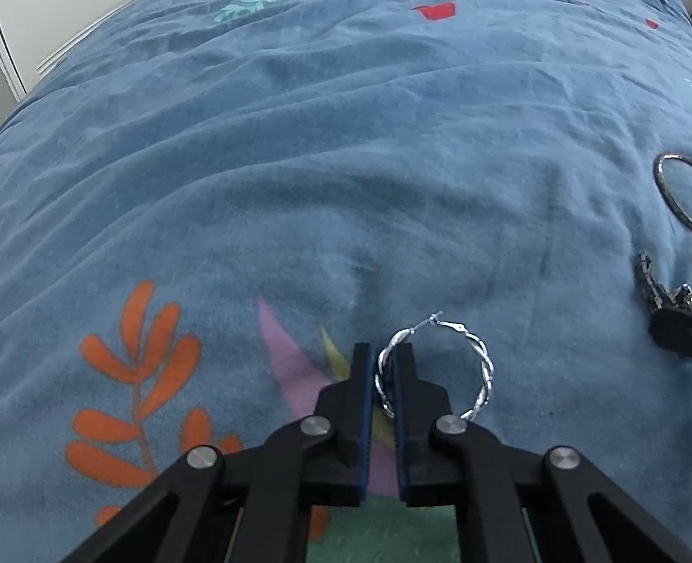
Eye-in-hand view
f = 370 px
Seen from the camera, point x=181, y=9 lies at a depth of 308 mm.
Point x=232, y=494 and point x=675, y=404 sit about 166 mm from each other.
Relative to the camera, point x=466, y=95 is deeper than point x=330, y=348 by 57 mm.
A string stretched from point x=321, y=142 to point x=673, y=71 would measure 459 mm.
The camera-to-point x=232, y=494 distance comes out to 66 mm.
